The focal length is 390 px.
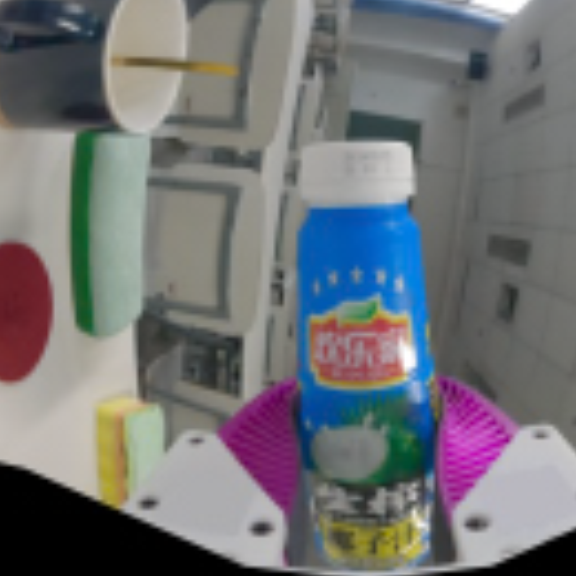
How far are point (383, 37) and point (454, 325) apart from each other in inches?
192.92

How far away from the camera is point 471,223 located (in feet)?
17.552

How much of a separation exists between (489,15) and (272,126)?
574.0 cm

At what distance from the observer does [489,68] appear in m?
4.741

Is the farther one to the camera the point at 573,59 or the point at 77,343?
the point at 573,59

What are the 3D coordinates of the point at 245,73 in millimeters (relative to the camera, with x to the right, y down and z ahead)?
(-122, -507, 833)

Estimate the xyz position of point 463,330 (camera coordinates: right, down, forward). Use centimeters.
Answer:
(253.5, 68.4, 530.8)

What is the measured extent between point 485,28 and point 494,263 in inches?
152.93

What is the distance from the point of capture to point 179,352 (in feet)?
5.092

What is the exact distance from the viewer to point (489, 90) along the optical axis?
4.769 m

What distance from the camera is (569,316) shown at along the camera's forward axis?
2651 millimetres

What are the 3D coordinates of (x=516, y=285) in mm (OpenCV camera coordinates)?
(2471, 41, 3737)

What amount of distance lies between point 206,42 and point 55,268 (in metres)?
0.833

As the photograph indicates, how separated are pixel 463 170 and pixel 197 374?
224.82 inches

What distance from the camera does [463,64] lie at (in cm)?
518.2

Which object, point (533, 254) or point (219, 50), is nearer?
point (219, 50)

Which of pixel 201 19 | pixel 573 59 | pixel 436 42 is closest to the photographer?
pixel 201 19

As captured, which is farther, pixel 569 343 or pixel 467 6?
pixel 467 6

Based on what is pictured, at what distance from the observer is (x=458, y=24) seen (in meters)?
4.674

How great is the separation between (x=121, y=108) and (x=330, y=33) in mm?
3804

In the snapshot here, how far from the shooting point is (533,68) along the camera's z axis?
3.317m

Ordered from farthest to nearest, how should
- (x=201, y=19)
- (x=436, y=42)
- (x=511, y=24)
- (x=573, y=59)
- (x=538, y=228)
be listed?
(x=436, y=42), (x=511, y=24), (x=538, y=228), (x=573, y=59), (x=201, y=19)

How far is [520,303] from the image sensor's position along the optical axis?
3.617m
